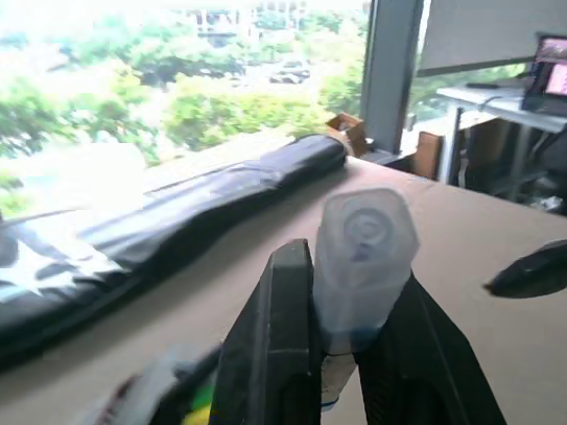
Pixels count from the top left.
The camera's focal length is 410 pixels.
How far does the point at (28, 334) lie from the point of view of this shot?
approx. 13.5 inches
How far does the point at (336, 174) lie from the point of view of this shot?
approx. 27.9 inches
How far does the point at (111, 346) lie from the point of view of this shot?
approx. 14.0 inches
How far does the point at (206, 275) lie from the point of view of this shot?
approx. 17.8 inches
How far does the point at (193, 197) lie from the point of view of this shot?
approx. 20.6 inches
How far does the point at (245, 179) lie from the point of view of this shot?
approx. 23.2 inches
